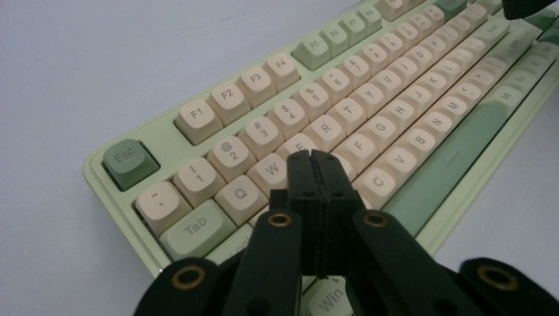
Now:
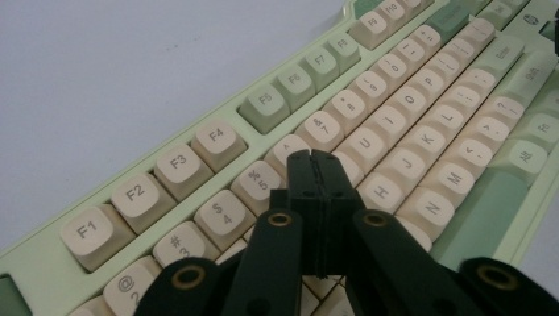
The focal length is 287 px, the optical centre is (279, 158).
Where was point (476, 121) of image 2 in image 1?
[471, 72]
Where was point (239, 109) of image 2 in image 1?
[292, 54]
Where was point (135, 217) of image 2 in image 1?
[228, 110]
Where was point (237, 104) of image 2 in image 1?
[292, 49]
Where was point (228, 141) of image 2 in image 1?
[289, 69]
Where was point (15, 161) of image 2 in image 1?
[110, 91]
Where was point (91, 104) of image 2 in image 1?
[165, 55]
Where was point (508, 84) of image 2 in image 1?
[496, 50]
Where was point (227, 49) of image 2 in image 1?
[270, 22]
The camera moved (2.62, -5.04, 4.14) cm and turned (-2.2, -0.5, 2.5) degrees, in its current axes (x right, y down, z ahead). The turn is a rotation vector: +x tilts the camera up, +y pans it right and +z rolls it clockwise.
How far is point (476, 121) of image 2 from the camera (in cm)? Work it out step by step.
In image 1: (471, 72)
Lens distortion: small
Corrected for the turn = (471, 72) rotated by (2.2, 0.5, -2.5) degrees = (473, 51)
Parallax in y = 51 − 121 = -70 px
Pixels from centre = 51 − 158 = -107 px
Depth = (focal length × move down − pixels from centre × move ahead) ÷ parallax = (287 × (-5.04) − (-107) × 4.14) ÷ (-70) = (-1446.48 − (-442.98)) ÷ (-70) = -1003.5 ÷ (-70) = 14.3 cm
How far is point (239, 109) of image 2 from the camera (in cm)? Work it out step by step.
In image 1: (292, 54)
Lens distortion: small
Corrected for the turn = (292, 54) rotated by (2.2, 0.5, -2.5) degrees = (290, 41)
Parallax in y = 41 − 109 = -68 px
Pixels from centre = 41 − 158 = -117 px
Depth = (focal length × move down − pixels from centre × move ahead) ÷ parallax = (287 × (-5.04) − (-117) × 4.14) ÷ (-68) = (-1446.48 − (-484.38)) ÷ (-68) = -962.1 ÷ (-68) = 14.1 cm
